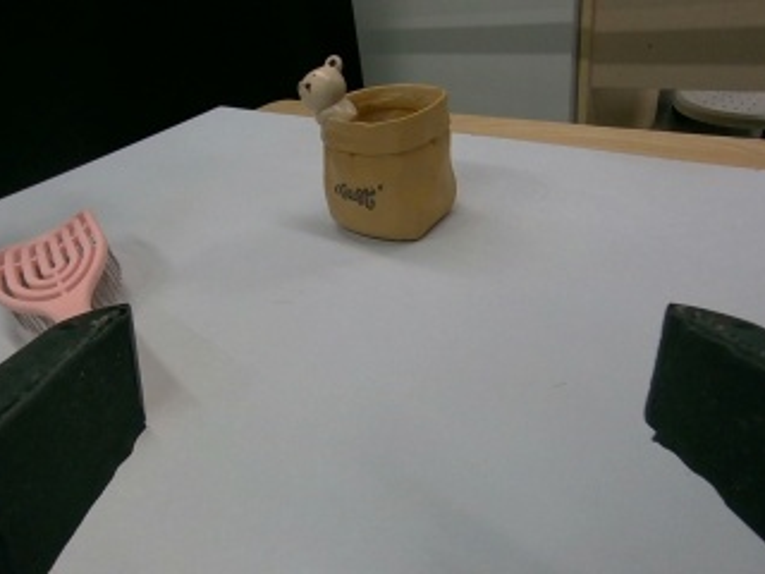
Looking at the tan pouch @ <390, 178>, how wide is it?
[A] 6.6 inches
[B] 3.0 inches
B
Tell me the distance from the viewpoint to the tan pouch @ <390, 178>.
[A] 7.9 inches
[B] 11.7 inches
B
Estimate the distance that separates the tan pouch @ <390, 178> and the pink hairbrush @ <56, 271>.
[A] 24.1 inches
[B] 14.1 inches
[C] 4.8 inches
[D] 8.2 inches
D
